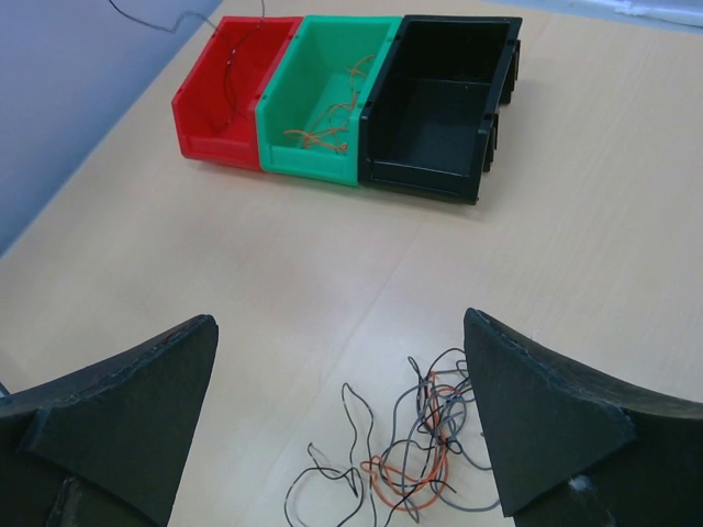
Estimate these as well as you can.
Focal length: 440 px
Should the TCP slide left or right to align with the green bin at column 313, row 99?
Left.
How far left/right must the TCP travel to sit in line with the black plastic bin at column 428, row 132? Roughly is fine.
Right 0.09 m.
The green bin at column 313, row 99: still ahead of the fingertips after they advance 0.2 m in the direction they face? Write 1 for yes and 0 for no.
1
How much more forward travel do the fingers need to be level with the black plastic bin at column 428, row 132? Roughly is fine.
0.33 m.
